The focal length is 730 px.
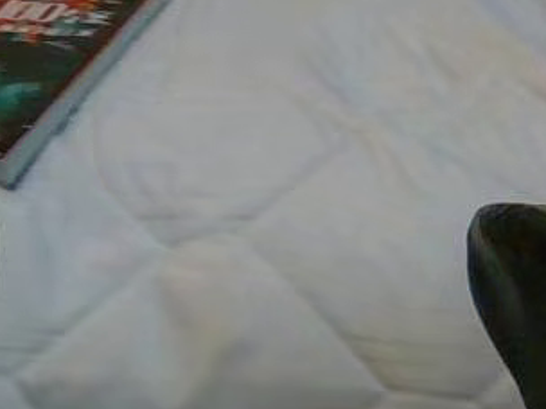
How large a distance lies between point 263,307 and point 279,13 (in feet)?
0.707

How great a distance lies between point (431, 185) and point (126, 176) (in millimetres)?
138

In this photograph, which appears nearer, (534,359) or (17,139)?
(534,359)

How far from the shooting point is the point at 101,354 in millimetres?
291

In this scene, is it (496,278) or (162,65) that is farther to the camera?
(162,65)

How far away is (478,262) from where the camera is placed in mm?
108

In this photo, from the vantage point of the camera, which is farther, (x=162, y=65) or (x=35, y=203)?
(x=162, y=65)

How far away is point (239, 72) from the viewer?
394 millimetres

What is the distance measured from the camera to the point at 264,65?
40.0 centimetres

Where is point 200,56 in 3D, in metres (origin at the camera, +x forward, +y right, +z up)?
(0.406, -0.042, 0.084)

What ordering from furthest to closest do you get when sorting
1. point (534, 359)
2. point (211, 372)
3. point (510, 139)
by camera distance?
point (510, 139) → point (211, 372) → point (534, 359)

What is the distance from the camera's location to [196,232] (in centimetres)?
31.7

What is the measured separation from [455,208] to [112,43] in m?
0.203

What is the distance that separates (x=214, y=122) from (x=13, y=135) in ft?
0.323

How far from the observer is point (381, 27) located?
0.431m

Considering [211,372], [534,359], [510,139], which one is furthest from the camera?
[510,139]

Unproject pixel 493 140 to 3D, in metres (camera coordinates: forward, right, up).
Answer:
(0.354, 0.102, 0.030)

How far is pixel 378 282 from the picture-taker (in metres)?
0.307

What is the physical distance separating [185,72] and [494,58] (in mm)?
167

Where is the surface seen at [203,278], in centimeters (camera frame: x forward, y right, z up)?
(30.5, -3.0, -3.1)

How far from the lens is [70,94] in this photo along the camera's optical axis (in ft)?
1.186

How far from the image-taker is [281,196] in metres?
0.328

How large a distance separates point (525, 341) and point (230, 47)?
13.45 inches
